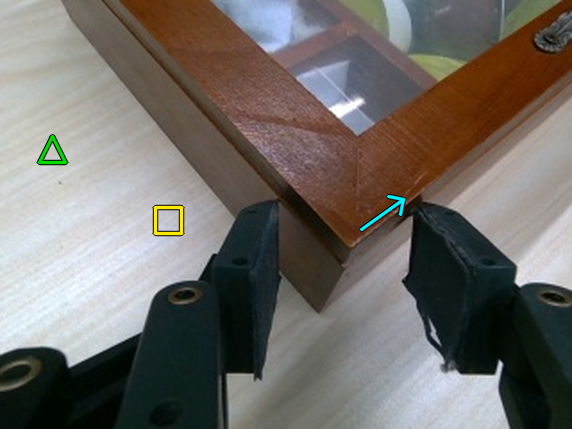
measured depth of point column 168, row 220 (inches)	6
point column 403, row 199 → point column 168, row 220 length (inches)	4
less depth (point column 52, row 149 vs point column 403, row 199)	point column 403, row 199
